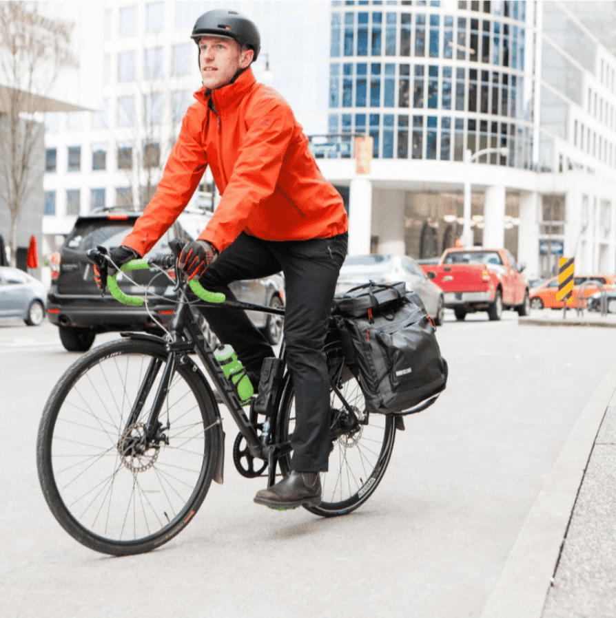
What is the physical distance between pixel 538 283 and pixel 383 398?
51402mm

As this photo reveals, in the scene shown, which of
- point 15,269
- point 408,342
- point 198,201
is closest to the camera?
point 408,342

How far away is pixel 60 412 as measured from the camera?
345 centimetres

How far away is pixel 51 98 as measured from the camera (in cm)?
2872

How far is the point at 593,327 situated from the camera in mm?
20000

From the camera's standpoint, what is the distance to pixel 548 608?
3016 millimetres

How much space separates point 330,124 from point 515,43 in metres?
13.3

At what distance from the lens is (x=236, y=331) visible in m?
4.08

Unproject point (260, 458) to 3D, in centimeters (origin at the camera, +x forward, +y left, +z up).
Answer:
(399, 18, -58)

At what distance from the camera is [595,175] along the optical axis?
242 feet

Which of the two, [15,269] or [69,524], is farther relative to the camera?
[15,269]

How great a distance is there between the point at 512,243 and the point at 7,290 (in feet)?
185

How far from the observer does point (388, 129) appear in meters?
62.7

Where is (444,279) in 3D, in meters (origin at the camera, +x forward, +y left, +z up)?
(23.34, -3.09, 0.66)

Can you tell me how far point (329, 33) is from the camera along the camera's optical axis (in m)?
63.6

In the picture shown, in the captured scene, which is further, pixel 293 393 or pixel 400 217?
pixel 400 217

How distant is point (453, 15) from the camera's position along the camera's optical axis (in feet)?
208

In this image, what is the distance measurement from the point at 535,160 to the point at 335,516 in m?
66.0

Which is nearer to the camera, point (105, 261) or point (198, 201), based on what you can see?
point (105, 261)

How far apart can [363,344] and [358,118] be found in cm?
5996

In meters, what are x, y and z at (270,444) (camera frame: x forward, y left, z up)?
(4.00, 0.15, -0.52)

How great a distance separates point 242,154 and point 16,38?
2401 centimetres

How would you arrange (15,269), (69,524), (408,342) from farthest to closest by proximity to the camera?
(15,269) > (408,342) > (69,524)
